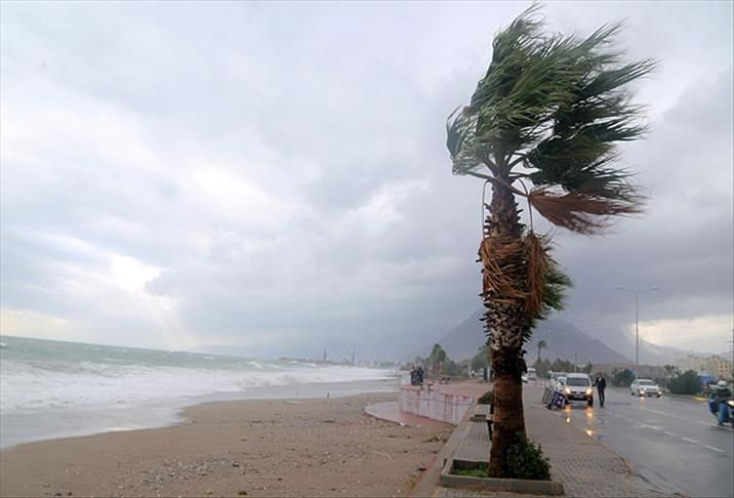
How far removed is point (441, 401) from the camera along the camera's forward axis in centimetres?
2338

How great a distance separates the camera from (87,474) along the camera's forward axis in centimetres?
1180

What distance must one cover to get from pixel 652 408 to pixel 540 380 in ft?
164

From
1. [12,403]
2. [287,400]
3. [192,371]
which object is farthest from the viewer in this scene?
[192,371]

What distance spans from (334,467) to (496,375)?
552 cm

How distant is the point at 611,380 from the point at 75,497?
72.5 m

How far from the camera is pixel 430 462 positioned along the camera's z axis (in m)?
12.7

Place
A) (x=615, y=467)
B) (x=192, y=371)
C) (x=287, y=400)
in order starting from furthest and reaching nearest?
(x=192, y=371), (x=287, y=400), (x=615, y=467)

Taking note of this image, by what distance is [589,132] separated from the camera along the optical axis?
8.02 metres

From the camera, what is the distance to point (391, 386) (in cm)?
6450

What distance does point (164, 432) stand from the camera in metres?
18.4

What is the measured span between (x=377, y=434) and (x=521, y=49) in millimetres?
13108

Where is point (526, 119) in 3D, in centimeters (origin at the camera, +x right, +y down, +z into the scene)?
(190, -154, 753)

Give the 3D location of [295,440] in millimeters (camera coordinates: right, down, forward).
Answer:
(-1921, 5155, 17062)

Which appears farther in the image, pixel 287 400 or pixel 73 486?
pixel 287 400

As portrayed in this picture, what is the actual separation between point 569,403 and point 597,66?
26.8 meters

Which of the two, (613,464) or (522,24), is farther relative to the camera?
(613,464)

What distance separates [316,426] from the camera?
69.0 feet

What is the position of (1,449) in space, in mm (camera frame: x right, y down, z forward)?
(-8369, 4589, 14492)

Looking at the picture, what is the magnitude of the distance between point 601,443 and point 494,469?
7.19m

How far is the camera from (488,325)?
320 inches

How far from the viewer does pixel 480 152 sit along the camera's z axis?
7.90 m

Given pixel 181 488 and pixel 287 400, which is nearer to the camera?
pixel 181 488
